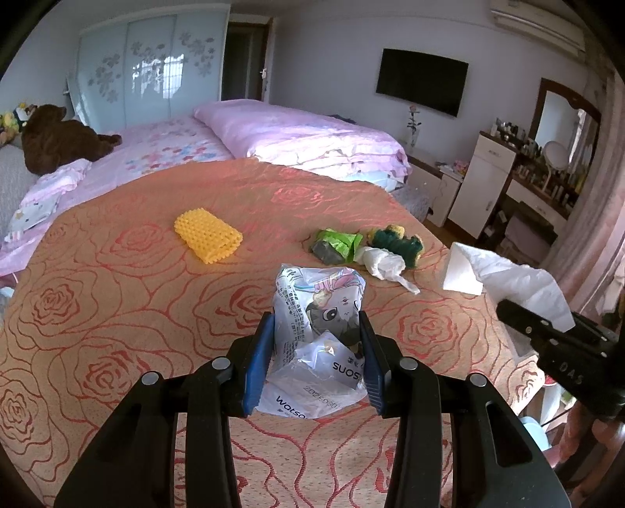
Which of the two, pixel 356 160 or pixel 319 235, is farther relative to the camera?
pixel 356 160

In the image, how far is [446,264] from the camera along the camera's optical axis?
19.9 cm

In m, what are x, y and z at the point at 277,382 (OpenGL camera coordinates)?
(-0.015, -0.052, -0.093)

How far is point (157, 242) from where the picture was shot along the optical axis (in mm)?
228

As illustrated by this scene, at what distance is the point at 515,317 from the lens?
0.431 ft

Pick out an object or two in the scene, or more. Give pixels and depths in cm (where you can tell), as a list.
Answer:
- green wrapper [335,244]: 23.5 cm
- green-and-yellow scrubber [397,242]: 25.2 cm
- white wad [381,263]: 22.4 cm
- crumpled printed plastic wrapper [318,308]: 11.8 cm
- rose-patterned orange bedspread [97,296]

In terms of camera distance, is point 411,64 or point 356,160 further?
point 411,64

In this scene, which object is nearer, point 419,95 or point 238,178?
point 238,178

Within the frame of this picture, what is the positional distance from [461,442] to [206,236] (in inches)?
9.57

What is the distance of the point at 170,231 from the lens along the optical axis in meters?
0.247

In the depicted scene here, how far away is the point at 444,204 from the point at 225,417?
183.3 centimetres

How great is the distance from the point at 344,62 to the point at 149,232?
3014 millimetres

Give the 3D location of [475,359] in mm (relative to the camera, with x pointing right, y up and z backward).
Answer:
(153, -94, -175)

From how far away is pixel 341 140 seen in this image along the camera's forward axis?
2.811 ft

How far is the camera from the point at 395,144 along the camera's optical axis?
3.424 ft

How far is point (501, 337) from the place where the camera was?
0.645 ft

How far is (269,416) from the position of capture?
0.417ft

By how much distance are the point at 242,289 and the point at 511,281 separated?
22.8 cm
